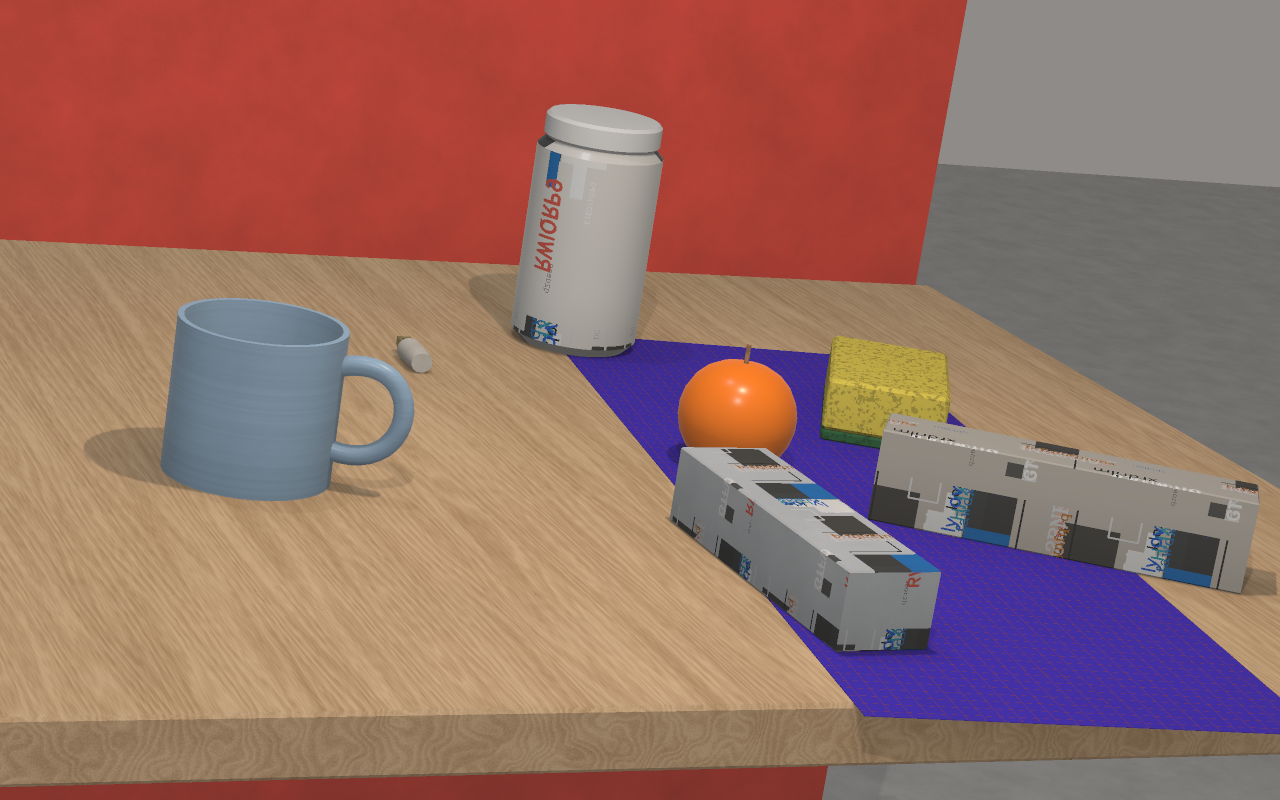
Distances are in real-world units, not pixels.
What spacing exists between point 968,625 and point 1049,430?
15.15 inches

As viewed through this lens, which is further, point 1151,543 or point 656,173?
point 656,173

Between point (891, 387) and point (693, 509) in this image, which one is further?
point (891, 387)

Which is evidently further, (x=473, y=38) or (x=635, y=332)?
(x=473, y=38)

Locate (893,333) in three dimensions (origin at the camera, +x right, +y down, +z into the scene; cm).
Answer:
(16.4, -4.3, 196.5)

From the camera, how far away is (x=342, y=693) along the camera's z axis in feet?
4.027

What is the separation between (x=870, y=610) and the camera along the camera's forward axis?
1.364m

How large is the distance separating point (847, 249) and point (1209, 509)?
63.3 cm

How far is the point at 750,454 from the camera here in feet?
4.942

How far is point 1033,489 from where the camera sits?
154.4 centimetres

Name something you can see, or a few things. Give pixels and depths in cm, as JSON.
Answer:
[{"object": "jar", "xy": [588, 230], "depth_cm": 176.2}]

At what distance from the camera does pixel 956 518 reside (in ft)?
5.101

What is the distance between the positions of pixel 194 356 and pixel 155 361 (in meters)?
0.216

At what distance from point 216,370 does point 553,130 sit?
394 mm

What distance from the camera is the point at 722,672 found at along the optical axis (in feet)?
4.321

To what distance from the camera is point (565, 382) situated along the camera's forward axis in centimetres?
173.0

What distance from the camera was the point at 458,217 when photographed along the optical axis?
200.2 cm

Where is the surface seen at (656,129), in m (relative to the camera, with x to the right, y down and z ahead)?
(0.010, -0.158, 1.771)
